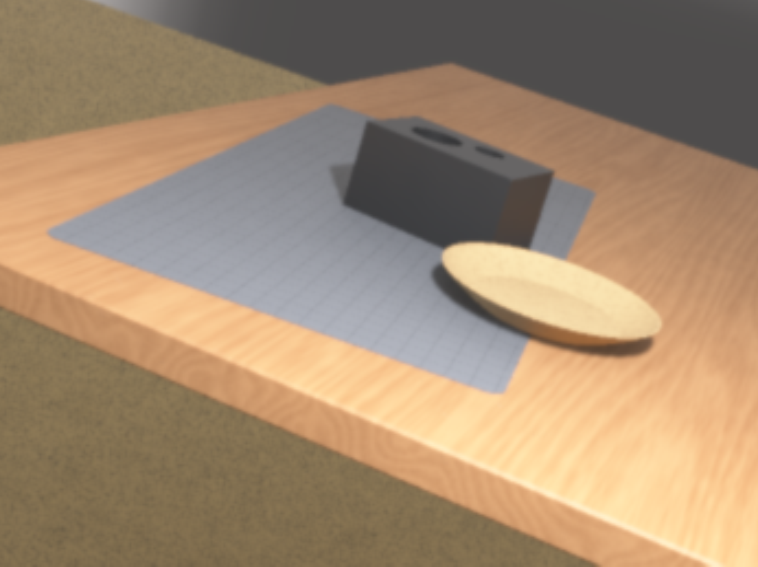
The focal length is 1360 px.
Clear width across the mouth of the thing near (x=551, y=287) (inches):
7
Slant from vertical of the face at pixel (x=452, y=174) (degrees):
0
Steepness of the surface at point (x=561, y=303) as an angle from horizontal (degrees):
1
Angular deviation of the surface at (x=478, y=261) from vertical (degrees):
57
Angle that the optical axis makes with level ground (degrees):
18
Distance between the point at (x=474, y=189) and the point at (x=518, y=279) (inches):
3
